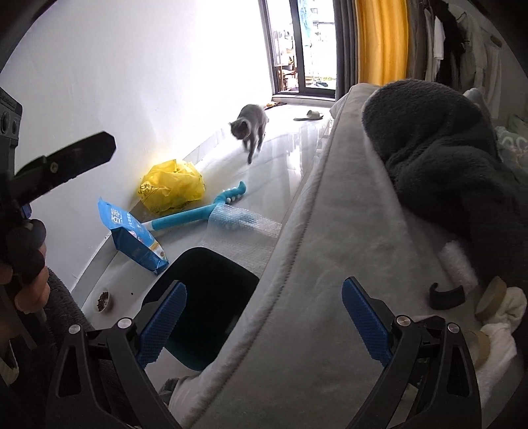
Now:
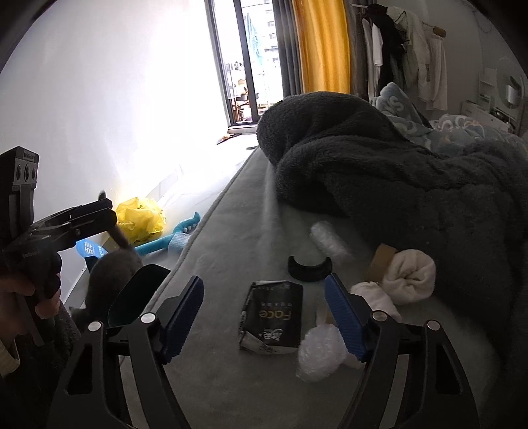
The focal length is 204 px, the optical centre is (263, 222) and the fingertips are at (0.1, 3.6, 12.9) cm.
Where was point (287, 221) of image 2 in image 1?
[412, 230]
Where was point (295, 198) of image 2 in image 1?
[422, 203]
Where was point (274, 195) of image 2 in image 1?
[393, 192]
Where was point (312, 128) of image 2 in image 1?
[446, 127]
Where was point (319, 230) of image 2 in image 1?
[455, 253]
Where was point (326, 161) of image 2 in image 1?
[479, 179]
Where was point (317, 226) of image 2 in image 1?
[453, 248]
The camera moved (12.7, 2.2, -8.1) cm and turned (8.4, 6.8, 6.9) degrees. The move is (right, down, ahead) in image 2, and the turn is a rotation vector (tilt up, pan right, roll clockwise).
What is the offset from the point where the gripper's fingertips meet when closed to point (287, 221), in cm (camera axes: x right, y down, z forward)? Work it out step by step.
Match in image 1: (412, 230)
Lens distortion: too large to triangulate
Depth by eye: about 30.0 cm
Right of the camera = (x - centre x) * depth / focal length = (287 - 263) * 30.0 / 204 = 3.5 cm
Down from the camera = (y - centre y) * depth / focal length = (221 - 222) * 30.0 / 204 = -0.1 cm
From the fingertips = (right, down, depth) - fingertips = (3.5, -0.1, 30.0) - (0.1, 3.6, 12.9) = (3.4, -3.7, 17.1) cm
If I closed now, would that point be between the fingertips? no
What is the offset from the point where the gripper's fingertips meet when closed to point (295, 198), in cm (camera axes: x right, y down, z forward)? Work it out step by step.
Match in image 1: (422, 203)
Lens distortion: too large to triangulate
Depth by eye: about 30.2 cm
Right of the camera = (x - centre x) * depth / focal length = (295 - 263) * 30.2 / 204 = 4.7 cm
Down from the camera = (y - centre y) * depth / focal length = (198 - 222) * 30.2 / 204 = -3.6 cm
From the fingertips = (right, down, depth) - fingertips = (4.7, -3.6, 30.2) - (0.1, 3.6, 12.9) = (4.6, -7.2, 17.3) cm
If I closed now, would that point be between the fingertips? no
